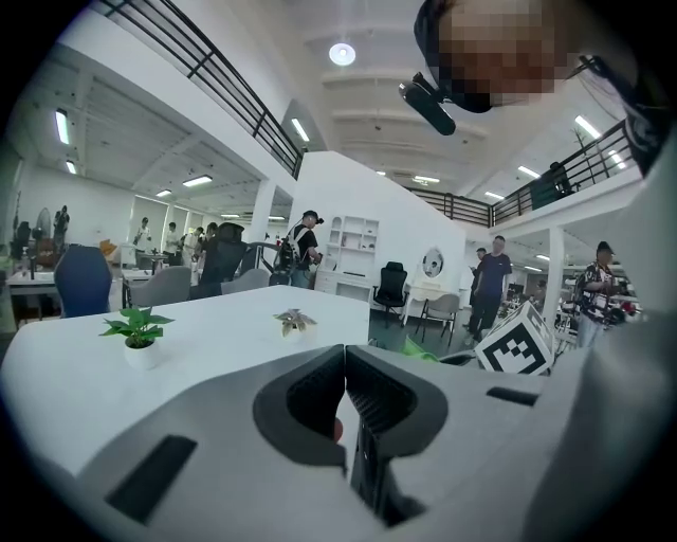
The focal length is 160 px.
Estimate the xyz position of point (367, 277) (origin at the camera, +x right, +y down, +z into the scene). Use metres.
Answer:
(0.490, 0.186, 2.905)

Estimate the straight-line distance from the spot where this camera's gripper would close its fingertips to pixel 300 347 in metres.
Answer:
0.27

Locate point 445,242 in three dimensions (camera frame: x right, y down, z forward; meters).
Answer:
(2.067, -0.492, 2.797)

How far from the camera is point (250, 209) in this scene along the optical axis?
494.2cm

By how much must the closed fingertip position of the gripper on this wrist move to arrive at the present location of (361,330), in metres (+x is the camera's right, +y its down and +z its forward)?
(0.057, 0.148, 0.377)

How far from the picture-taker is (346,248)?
3001 mm

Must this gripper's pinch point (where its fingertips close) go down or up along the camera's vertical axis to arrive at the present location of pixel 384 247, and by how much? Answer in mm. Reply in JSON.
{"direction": "up", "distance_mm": 451}

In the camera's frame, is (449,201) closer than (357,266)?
No

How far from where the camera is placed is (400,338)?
2068mm

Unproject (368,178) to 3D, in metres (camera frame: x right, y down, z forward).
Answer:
(0.573, -1.860, 3.030)

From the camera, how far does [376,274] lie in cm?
303.3

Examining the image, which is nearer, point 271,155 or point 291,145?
point 271,155

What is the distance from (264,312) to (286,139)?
3869 mm

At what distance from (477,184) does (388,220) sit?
16.779ft

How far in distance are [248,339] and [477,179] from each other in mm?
7647

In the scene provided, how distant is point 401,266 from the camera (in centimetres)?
288.9

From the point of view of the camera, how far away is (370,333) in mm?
2102

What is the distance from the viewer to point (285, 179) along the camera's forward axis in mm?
2971

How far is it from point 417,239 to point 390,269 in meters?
0.79

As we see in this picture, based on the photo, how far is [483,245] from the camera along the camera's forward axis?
426.5 cm

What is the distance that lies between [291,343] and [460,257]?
11.447ft

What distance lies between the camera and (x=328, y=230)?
122.29 inches

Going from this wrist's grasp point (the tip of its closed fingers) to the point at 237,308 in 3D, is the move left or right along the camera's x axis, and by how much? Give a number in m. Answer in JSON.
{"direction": "left", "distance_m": 0.353}

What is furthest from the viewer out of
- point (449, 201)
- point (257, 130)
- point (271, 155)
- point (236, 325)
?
point (449, 201)

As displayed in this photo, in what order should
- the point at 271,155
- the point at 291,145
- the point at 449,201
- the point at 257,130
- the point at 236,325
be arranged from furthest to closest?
the point at 449,201
the point at 291,145
the point at 271,155
the point at 257,130
the point at 236,325

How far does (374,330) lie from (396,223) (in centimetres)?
200.6

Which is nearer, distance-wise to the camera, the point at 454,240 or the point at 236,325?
the point at 236,325
